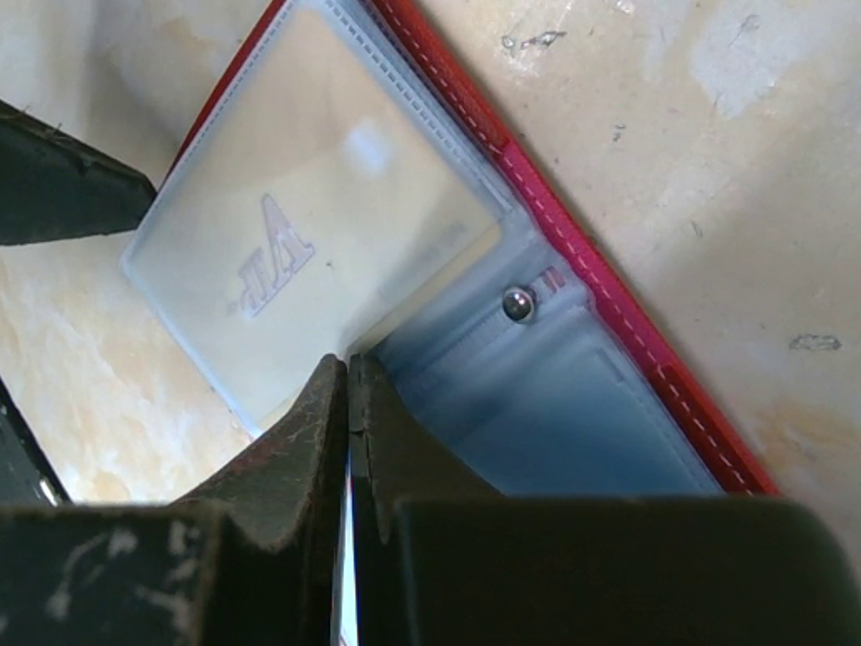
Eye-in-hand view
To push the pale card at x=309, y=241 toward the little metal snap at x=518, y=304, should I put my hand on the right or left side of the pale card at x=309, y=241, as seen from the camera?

left

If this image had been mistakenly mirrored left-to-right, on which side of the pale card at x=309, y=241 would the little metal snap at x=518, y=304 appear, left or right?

left

